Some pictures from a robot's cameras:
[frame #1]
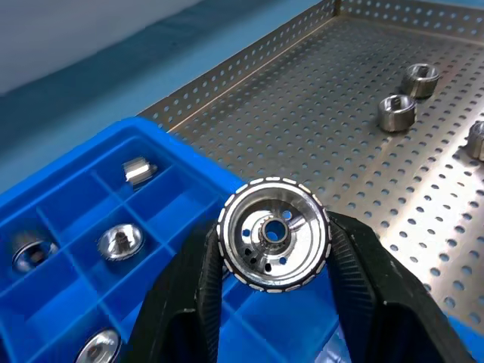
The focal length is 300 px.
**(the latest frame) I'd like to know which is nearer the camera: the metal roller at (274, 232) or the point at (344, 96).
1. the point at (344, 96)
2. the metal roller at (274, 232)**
2

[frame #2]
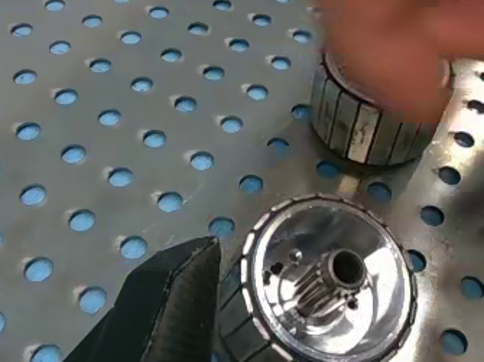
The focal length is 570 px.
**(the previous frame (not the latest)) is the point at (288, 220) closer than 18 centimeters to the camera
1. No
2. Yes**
2

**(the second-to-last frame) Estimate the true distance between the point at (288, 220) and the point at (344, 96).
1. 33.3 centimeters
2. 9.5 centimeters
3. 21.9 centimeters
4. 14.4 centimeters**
1

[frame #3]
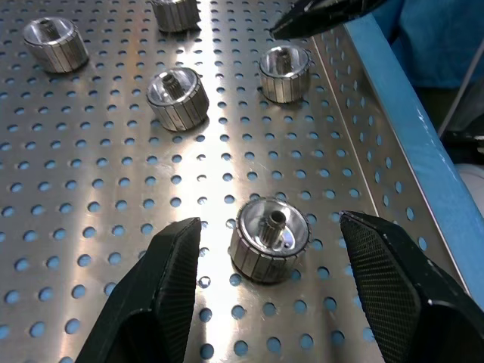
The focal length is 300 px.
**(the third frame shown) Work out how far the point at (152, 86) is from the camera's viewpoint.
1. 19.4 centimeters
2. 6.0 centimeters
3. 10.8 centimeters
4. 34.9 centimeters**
1

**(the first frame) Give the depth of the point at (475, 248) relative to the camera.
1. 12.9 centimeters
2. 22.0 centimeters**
2

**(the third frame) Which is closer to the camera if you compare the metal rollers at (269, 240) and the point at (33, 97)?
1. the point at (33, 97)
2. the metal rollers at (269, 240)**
2

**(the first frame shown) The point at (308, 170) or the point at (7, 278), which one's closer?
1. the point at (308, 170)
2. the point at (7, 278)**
2

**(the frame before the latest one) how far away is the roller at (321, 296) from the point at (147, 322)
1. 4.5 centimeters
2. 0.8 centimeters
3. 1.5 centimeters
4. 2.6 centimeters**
1

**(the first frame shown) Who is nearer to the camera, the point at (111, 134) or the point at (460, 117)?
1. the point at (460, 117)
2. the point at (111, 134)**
2

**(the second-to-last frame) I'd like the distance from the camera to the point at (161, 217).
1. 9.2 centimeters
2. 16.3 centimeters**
2

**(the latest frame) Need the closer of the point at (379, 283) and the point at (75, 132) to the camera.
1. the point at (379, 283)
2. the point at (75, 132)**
1

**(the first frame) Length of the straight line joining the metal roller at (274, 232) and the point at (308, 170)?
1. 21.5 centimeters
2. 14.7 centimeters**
1

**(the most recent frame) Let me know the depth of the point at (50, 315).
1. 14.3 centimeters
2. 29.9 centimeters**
1

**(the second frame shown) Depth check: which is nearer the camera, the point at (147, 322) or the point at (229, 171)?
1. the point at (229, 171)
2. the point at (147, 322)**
2

